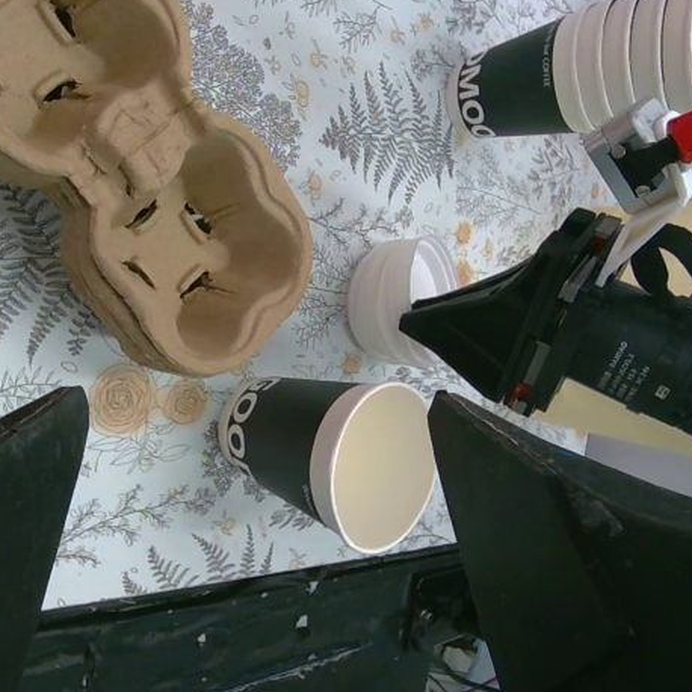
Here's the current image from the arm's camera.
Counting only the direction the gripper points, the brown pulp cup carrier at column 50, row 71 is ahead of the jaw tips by 166 millimeters.
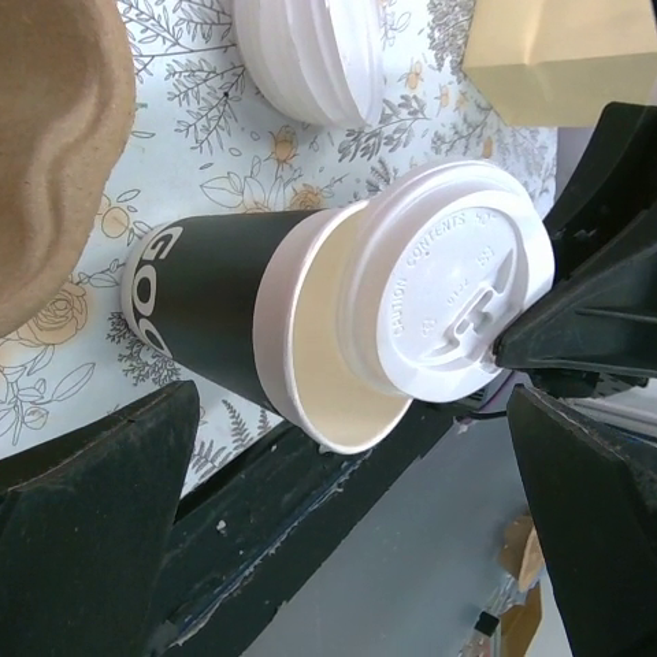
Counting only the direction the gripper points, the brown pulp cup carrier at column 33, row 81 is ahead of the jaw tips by 53 millimeters.
